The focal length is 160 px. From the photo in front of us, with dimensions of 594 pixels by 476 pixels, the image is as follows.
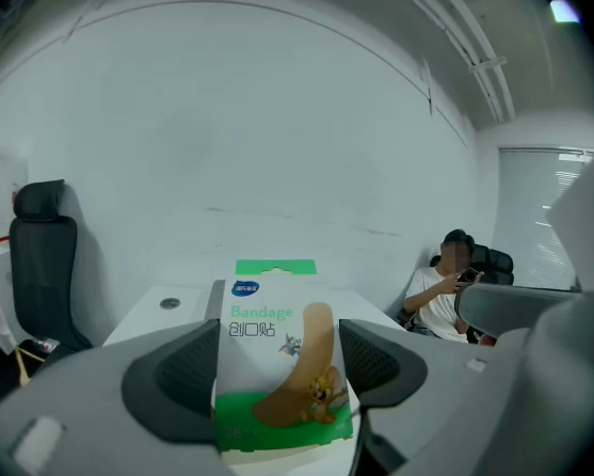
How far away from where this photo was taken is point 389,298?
995 mm

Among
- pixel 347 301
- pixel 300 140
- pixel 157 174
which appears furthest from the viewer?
pixel 347 301

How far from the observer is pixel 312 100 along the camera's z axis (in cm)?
57.8

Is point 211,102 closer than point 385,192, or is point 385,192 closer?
point 211,102

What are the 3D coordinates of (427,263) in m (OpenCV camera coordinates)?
(1.055, 0.191, 1.118)

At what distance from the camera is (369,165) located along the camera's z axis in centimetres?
73.5

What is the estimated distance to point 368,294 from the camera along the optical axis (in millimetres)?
895

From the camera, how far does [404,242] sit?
3.090 feet

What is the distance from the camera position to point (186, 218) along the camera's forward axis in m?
0.494

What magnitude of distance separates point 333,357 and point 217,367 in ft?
0.213

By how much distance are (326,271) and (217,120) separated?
30.53 inches

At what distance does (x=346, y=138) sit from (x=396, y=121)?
1.440 ft

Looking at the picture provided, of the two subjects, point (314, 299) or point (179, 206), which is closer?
point (314, 299)

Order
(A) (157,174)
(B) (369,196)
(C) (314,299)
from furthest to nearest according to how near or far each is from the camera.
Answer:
1. (B) (369,196)
2. (A) (157,174)
3. (C) (314,299)

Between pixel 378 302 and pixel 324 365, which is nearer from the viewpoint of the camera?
pixel 324 365

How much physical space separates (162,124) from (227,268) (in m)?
0.600

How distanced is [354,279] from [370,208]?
1.225 feet

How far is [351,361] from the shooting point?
2.78 inches

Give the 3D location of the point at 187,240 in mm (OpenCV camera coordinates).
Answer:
(-397, 7, 508)

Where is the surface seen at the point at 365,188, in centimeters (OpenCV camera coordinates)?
(33.3, -24.2, 74.7)

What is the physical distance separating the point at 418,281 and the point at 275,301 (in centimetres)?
133.9

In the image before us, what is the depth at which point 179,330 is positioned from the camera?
2.28 inches

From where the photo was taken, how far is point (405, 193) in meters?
0.870
